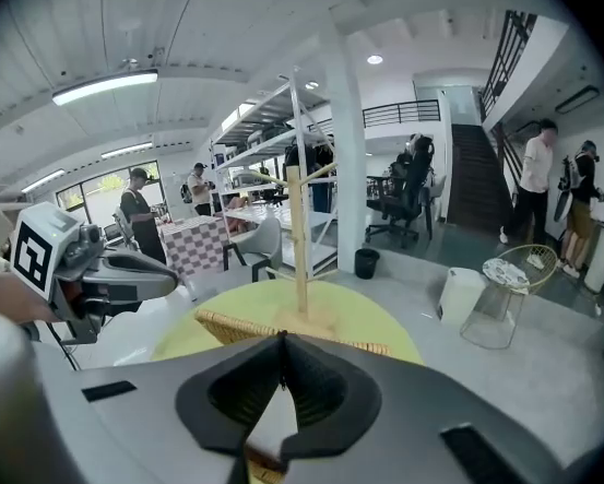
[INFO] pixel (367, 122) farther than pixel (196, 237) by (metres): 4.38
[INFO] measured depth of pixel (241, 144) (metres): 2.08
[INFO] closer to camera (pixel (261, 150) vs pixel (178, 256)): pixel (178, 256)
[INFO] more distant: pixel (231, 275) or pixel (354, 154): pixel (354, 154)
